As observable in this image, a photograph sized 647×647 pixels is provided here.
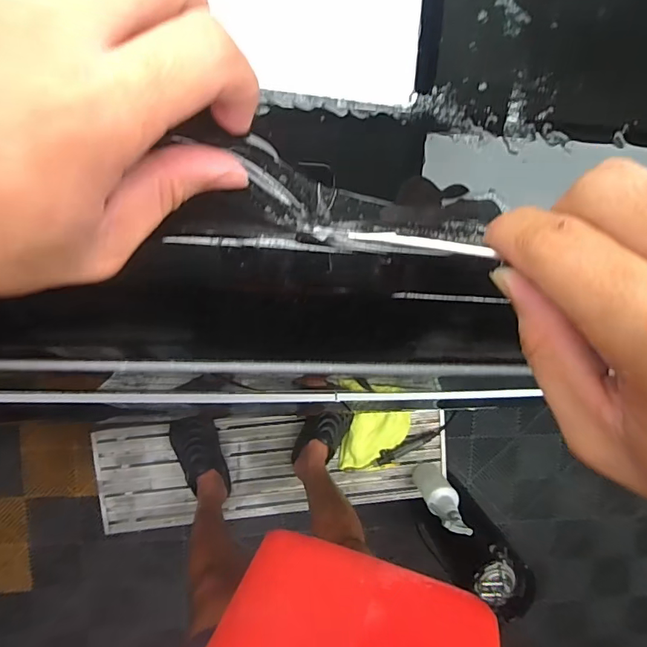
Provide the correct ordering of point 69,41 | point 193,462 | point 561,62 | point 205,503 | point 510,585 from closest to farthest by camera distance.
1. point 69,41
2. point 561,62
3. point 205,503
4. point 193,462
5. point 510,585

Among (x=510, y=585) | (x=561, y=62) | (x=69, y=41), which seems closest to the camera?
(x=69, y=41)

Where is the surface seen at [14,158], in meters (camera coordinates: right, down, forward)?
(-0.079, -0.042, 0.120)

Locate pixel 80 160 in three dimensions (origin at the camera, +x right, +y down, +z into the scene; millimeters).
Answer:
(-64, -43, 124)

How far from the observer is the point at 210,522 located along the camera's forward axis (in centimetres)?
108.8

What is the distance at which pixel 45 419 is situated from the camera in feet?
5.881

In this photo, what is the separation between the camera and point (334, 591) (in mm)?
139

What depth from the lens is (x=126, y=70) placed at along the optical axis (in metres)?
0.122

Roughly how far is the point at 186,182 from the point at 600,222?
0.134 metres

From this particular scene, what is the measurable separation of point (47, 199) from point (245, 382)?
1.279 meters

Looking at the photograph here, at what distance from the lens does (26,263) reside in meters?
0.141

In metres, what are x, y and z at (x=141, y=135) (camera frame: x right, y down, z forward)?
(-0.051, -0.053, 0.131)

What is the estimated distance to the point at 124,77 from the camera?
122mm

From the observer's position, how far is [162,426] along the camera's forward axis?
52.24 inches

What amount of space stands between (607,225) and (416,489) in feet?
4.506

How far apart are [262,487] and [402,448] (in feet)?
1.404

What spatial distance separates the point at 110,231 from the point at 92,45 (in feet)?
0.186

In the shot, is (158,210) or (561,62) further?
(561,62)

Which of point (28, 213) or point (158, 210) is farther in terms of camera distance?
point (158, 210)

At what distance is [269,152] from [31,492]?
7.099ft

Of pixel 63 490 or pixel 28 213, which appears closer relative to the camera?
pixel 28 213

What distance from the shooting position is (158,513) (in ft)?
4.495

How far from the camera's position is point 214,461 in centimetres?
125.8
